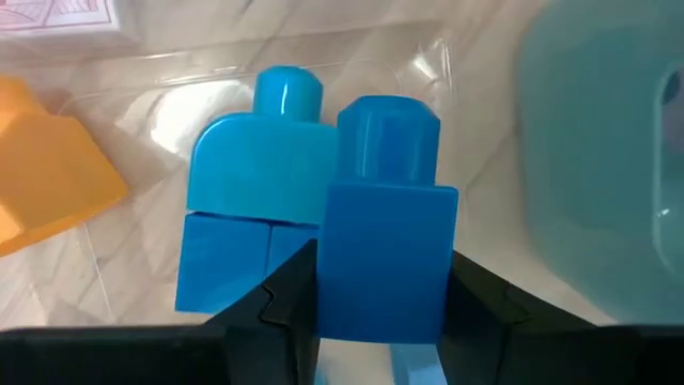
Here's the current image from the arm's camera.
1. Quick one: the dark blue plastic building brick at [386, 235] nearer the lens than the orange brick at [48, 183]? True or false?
true
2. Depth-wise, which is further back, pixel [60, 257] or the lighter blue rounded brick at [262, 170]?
pixel [60, 257]
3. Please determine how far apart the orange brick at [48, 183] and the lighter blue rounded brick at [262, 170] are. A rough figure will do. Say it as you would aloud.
seven centimetres
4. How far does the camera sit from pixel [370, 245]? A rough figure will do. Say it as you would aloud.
eight centimetres
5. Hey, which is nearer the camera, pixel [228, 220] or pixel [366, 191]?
pixel [366, 191]
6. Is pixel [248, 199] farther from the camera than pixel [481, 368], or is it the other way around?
pixel [248, 199]
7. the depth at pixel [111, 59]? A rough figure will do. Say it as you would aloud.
fifteen centimetres
